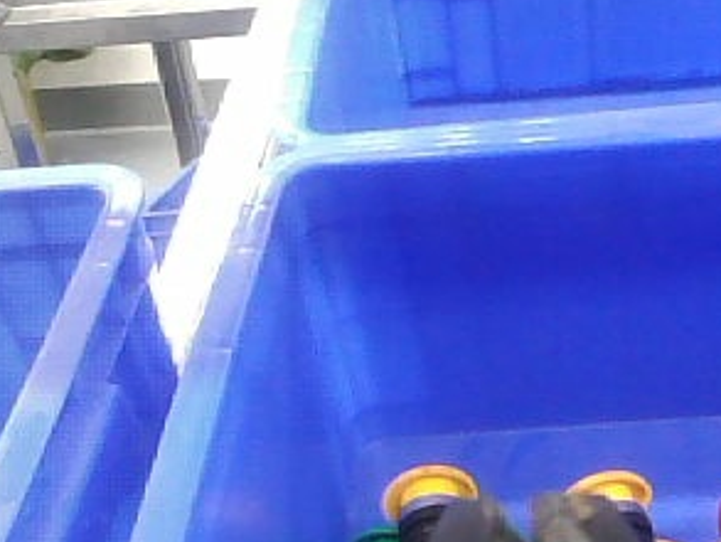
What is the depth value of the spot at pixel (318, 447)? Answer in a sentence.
In this image, the depth of the spot at pixel (318, 447) is roughly 50.1 cm.
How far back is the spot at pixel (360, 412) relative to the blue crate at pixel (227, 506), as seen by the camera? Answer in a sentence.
From the viewpoint, the spot at pixel (360, 412) is farther than the blue crate at pixel (227, 506) by approximately 17.7 cm.
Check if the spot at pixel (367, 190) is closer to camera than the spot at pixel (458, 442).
Yes
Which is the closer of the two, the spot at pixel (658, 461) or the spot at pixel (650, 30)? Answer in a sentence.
Of the spot at pixel (658, 461) and the spot at pixel (650, 30), the shallower in depth is the spot at pixel (658, 461).
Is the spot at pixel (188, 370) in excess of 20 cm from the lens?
Yes
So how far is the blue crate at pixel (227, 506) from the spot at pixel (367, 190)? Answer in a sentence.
Measured point to point, the blue crate at pixel (227, 506) and the spot at pixel (367, 190) are 15.6 cm apart.
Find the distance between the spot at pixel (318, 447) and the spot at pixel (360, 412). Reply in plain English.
Straight-line distance, the spot at pixel (318, 447) to the spot at pixel (360, 412): 6.1 cm.
